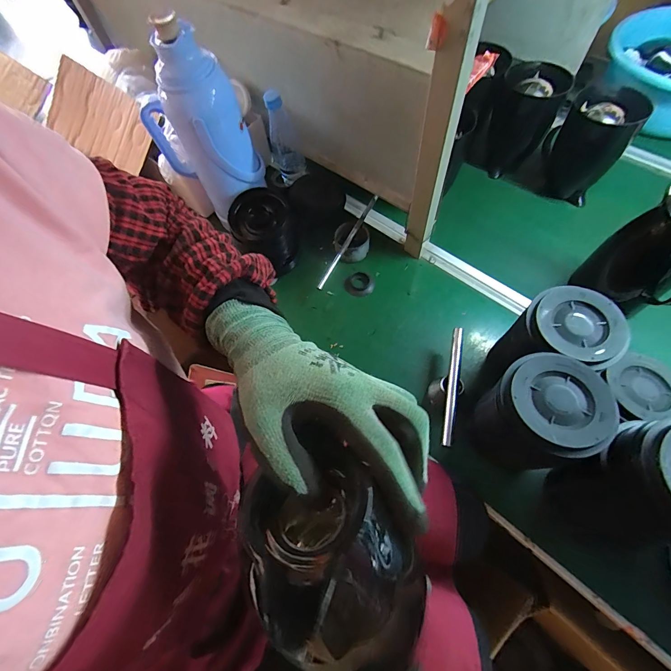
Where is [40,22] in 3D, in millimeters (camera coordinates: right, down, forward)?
(-1030, -1095, 1189)

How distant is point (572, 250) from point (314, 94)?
1.863 feet

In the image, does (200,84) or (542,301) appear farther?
(200,84)

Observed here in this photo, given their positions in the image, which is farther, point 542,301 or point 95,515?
point 542,301

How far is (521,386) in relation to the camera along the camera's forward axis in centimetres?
40.3

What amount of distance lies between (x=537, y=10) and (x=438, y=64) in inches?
12.73

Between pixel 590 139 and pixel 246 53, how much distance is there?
25.54 inches

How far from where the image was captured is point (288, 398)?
0.709 feet

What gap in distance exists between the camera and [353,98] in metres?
0.58

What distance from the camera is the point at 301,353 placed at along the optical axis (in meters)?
0.24

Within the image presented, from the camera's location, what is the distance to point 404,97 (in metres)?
0.52

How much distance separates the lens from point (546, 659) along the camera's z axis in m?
0.60

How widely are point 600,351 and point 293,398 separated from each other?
40.5 cm

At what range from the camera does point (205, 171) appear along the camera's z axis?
25.77 inches

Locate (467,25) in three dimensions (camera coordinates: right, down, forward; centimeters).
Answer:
(14.1, -33.2, 36.4)

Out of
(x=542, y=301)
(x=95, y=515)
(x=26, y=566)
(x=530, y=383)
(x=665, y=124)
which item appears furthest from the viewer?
(x=665, y=124)

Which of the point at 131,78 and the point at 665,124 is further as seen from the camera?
the point at 131,78

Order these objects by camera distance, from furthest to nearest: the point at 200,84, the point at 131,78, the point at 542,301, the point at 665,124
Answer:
the point at 131,78, the point at 665,124, the point at 200,84, the point at 542,301

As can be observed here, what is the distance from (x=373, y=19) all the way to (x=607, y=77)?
39.7cm

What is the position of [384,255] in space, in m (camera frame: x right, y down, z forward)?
(0.110, -0.179, 0.761)

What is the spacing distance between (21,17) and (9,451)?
1796 mm

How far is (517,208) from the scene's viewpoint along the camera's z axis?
722 mm

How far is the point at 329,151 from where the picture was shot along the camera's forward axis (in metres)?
0.72
